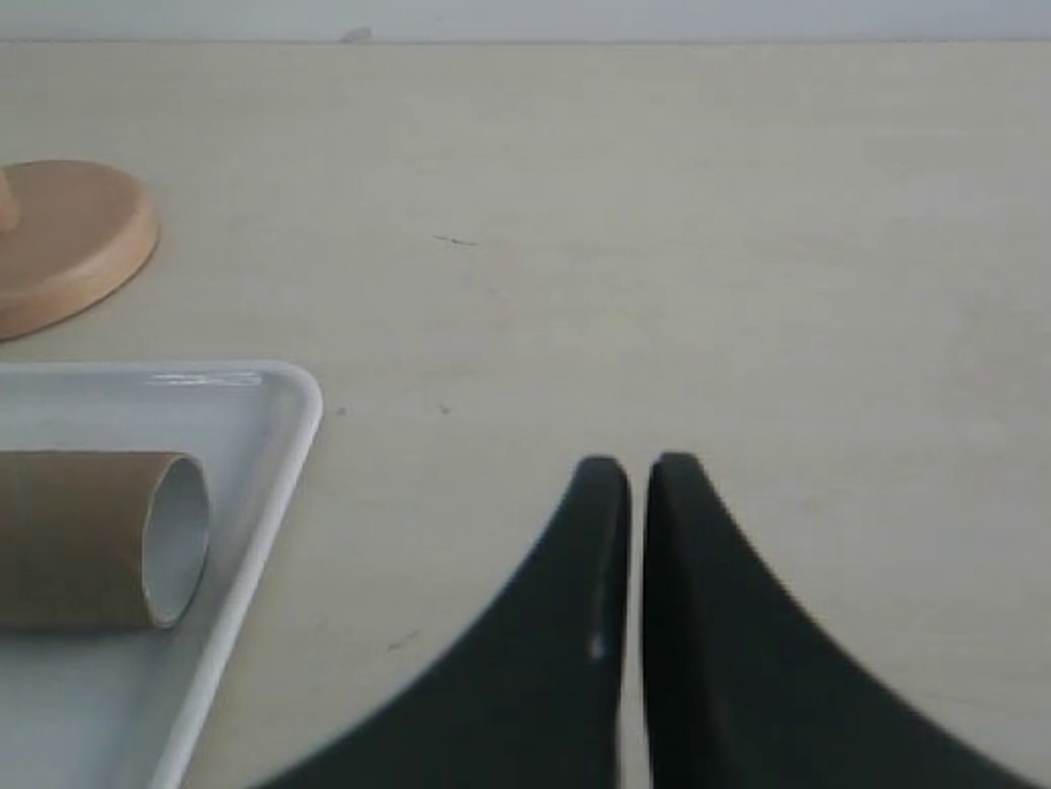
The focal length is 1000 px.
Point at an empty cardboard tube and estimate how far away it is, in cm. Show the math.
Pixel: (84, 542)
Opposite edges: (104, 453), (104, 629)
Size in the image = 629 - 453 = 176 px
Real size ≈ 5.1 cm
Distance from the camera = focal length × real size / size in the image = 1000 × 5.1 / 176 = 29.0 cm
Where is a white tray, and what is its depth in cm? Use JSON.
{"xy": [262, 443], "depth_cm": 37.3}
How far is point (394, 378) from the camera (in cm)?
40.4
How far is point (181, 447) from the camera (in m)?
0.375
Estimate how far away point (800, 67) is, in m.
0.642
